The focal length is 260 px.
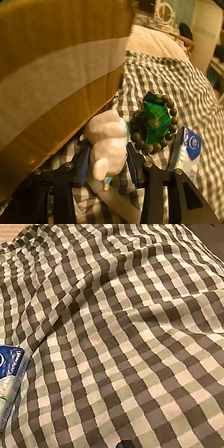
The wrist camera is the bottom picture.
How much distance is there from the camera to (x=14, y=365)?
0.669 feet

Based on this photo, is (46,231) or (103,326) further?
(46,231)

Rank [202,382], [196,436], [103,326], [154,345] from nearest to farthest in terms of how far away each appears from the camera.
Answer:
[196,436] → [202,382] → [154,345] → [103,326]

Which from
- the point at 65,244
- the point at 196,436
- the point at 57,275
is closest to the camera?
the point at 196,436

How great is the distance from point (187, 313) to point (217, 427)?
0.108 m

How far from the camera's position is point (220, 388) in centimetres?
13.6

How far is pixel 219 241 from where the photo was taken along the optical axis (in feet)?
5.050

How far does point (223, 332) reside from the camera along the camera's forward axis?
17.7 centimetres

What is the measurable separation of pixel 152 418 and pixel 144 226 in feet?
0.864

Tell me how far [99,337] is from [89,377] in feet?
0.132

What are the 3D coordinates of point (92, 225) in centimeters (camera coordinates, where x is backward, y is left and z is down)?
(-31.8, 2.0, -14.6)

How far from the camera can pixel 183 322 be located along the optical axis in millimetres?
206

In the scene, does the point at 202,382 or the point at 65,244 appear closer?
the point at 202,382

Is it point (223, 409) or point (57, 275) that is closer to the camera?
point (223, 409)

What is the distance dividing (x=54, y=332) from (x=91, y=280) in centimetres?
6.4

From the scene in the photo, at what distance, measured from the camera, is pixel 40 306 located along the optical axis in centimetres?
26.5

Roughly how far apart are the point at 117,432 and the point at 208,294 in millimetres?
136

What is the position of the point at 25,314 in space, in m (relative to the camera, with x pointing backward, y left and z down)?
(-0.265, 0.092, -0.025)

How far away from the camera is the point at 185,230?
34.2 cm

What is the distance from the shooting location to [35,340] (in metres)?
0.230

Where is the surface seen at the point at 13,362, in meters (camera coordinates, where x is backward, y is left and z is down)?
(-0.205, 0.082, 0.021)

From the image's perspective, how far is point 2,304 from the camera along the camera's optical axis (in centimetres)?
29.9

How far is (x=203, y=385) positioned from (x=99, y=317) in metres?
0.116
